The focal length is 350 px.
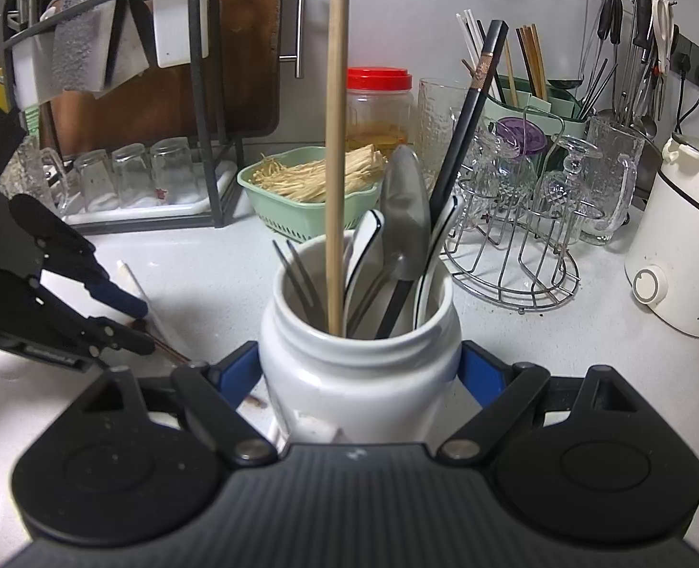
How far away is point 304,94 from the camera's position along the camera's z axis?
45.4cm

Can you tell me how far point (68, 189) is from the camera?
369mm

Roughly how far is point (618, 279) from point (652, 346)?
10.9 cm

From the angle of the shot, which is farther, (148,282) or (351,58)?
(351,58)

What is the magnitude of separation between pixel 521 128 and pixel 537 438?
33.9 centimetres

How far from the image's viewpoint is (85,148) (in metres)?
0.39

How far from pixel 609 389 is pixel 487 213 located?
1.012 ft

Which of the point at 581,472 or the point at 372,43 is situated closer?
the point at 581,472

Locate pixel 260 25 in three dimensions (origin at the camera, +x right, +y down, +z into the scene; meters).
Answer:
(-0.113, -0.319, 0.344)

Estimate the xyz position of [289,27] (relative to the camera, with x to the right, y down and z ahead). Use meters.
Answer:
(-0.079, -0.324, 0.358)

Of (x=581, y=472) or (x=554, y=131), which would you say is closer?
(x=581, y=472)

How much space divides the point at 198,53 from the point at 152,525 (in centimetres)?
36.6

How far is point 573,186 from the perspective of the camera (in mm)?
310

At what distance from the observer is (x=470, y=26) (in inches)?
12.05

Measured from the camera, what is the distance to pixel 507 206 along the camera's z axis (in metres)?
0.34

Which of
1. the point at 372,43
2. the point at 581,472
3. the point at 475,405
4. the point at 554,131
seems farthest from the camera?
the point at 372,43

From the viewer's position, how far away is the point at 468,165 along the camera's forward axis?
319 millimetres

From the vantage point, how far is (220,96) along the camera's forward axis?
36.5 centimetres

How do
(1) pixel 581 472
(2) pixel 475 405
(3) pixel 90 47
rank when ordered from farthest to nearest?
1. (3) pixel 90 47
2. (2) pixel 475 405
3. (1) pixel 581 472

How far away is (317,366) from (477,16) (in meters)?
0.52

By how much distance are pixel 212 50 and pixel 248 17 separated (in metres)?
0.07

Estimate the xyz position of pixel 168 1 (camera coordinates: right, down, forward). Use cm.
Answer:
(-18.4, -27.6, 23.2)

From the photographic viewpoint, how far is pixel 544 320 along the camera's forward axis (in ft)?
0.94
